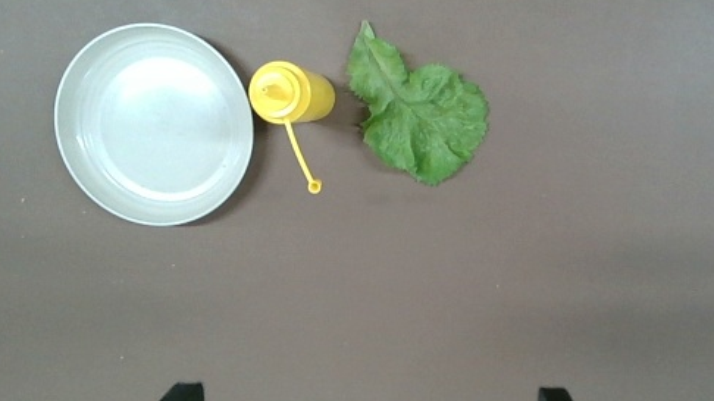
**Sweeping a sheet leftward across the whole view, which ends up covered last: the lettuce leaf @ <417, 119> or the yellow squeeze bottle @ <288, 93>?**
The yellow squeeze bottle

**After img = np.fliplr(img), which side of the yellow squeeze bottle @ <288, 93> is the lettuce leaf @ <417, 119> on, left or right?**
Left

